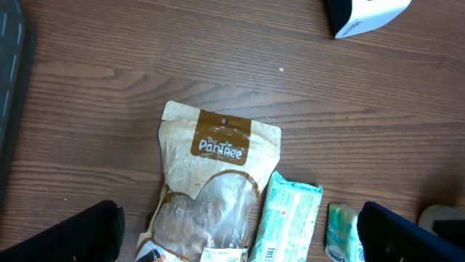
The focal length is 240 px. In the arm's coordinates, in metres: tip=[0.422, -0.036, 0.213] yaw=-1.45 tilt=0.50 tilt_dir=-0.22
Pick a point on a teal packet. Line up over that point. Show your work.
Teal packet: at (293, 201)
Where the gripper would land: (203, 161)
Error right in the image ≈ 0.117 m
Error up in the image ≈ -0.052 m
Image right, in the arm's axes = (cos(yaw), sin(yaw)) = (cos(-1.45), sin(-1.45)) = (0.121, -0.993)
Image up, in the arm's axes = (-sin(yaw), cos(yaw)) = (0.993, 0.121)
Move = error right × image right + error up × image up = 0.117 × (0.121, -0.993) + (-0.052) × (0.993, 0.121) = (-0.037, -0.122) m
Goal = tip + move = (0.422, -0.036) + (-0.037, -0.122) = (0.385, -0.158) m
Length of the move = √((-0.037)² + (-0.122)²) = 0.127 m
Lined up already (within 0.02 m)? 0.127 ≥ 0.02, so no
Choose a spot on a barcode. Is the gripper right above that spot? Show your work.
Barcode: at (270, 250)
Where the gripper would land: (203, 161)
Error right in the image ≈ 0.089 m
Error up in the image ≈ -0.117 m
Image right, in the arm's axes = (cos(yaw), sin(yaw)) = (cos(-1.45), sin(-1.45)) = (0.121, -0.993)
Image up, in the arm's axes = (-sin(yaw), cos(yaw)) = (0.993, 0.121)
Move = error right × image right + error up × image up = 0.089 × (0.121, -0.993) + (-0.117) × (0.993, 0.121) = (-0.105, -0.103) m
Goal = tip + move = (0.422, -0.036) + (-0.105, -0.103) = (0.317, -0.139) m
Length of the move = √((-0.105)² + (-0.103)²) = 0.147 m
Lined up (within 0.02 m)? 0.147 ≥ 0.02, so no
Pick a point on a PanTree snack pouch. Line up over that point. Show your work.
PanTree snack pouch: at (221, 148)
Where the gripper would land: (203, 161)
Error right in the image ≈ 0.023 m
Error up in the image ≈ 0.015 m
Image right, in the arm's axes = (cos(yaw), sin(yaw)) = (cos(-1.45), sin(-1.45)) = (0.121, -0.993)
Image up, in the arm's axes = (-sin(yaw), cos(yaw)) = (0.993, 0.121)
Move = error right × image right + error up × image up = 0.023 × (0.121, -0.993) + 0.015 × (0.993, 0.121) = (0.018, -0.021) m
Goal = tip + move = (0.422, -0.036) + (0.018, -0.021) = (0.440, -0.057) m
Length of the move = √(0.018² + (-0.021)²) = 0.028 m
Lined up already (within 0.02 m)? 0.028 ≥ 0.02, so no
